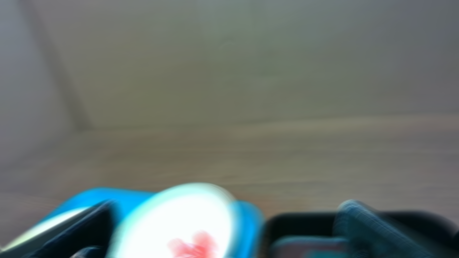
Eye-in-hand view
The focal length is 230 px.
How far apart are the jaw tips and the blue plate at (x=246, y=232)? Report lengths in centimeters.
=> 25.5 centimeters
